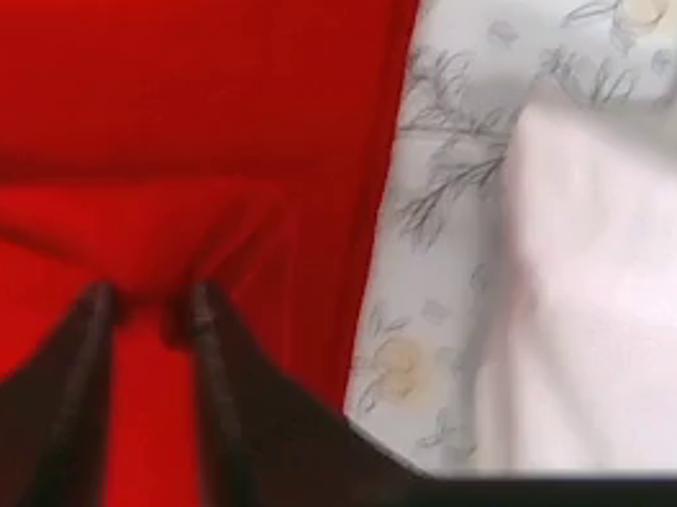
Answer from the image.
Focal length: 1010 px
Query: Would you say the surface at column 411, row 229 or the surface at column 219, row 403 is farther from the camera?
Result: the surface at column 411, row 229
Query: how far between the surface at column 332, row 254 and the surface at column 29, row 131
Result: about 8.2 cm
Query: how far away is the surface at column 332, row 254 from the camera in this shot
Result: about 24.0 cm
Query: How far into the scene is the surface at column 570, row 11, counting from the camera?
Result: about 22.2 cm
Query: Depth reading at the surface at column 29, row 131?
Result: about 24.5 cm
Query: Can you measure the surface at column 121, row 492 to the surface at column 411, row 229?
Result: about 9.8 cm
